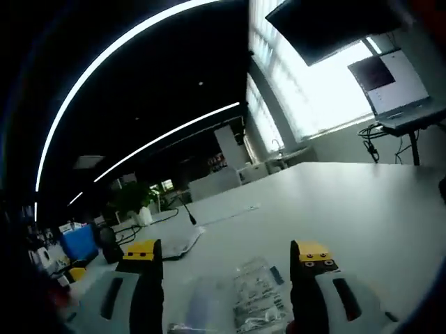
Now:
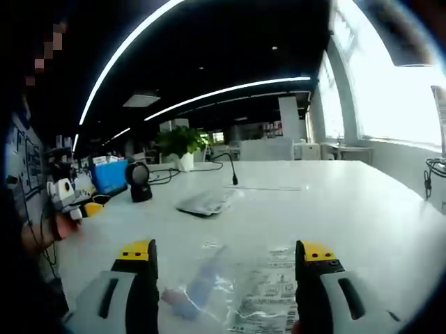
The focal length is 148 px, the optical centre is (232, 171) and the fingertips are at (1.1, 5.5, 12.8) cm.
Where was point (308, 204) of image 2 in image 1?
[266, 217]
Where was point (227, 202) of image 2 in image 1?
[192, 240]
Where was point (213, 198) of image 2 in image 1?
[179, 240]
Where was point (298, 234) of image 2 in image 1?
[265, 243]
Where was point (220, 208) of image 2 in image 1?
[187, 247]
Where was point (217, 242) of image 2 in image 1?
[194, 275]
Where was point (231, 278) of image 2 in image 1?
[216, 299]
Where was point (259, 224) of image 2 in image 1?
[226, 248]
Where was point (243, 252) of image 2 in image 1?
[219, 275]
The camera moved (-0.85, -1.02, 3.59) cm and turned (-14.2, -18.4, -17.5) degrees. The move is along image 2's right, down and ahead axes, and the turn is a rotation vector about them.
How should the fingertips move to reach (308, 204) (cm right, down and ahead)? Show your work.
Same point in image 1: (266, 217)
Lens distortion: too large to triangulate
Depth ≈ 32.1 cm
Right of the camera ≈ 18.6 cm
Down from the camera ≈ 8.1 cm
Offset = (right, down, depth) - fingertips = (18.6, 8.1, 32.1) - (1.1, 5.5, 12.8) = (17.5, 2.6, 19.3) cm
Between the fingers? no
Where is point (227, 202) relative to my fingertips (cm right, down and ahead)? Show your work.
Same point in image 1: (192, 240)
Lens distortion: too large to triangulate
Depth ≈ 36.2 cm
Right of the camera ≈ -1.1 cm
Down from the camera ≈ 7.7 cm
Offset = (right, down, depth) - fingertips = (-1.1, 7.7, 36.2) - (1.1, 5.5, 12.8) = (-2.2, 2.2, 23.4) cm
Between the fingers? no
